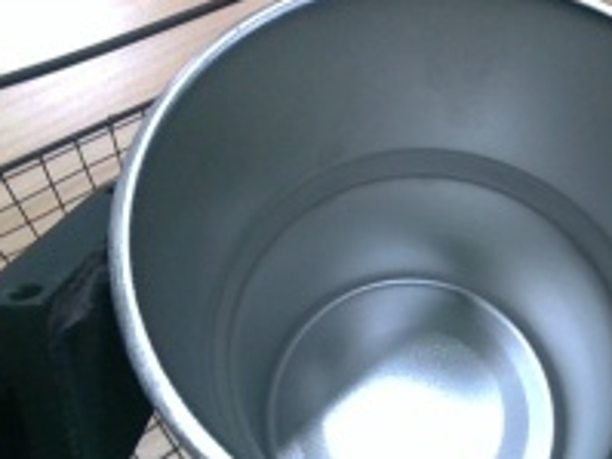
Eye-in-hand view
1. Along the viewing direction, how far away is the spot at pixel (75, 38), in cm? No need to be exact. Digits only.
40
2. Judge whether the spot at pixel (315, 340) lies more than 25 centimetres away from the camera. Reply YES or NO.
NO
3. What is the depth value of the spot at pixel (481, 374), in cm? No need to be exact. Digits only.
12
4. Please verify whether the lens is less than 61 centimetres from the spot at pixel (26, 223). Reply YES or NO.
YES
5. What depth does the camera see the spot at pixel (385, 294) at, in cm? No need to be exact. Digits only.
13
